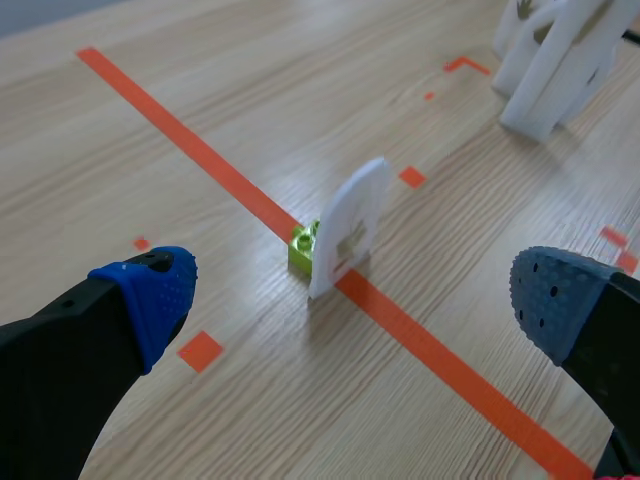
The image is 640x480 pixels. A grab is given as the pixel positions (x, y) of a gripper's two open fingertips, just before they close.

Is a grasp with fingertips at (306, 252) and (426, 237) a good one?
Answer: No

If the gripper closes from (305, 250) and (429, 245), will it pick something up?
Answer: No

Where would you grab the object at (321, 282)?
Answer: [[301, 249], [397, 190]]

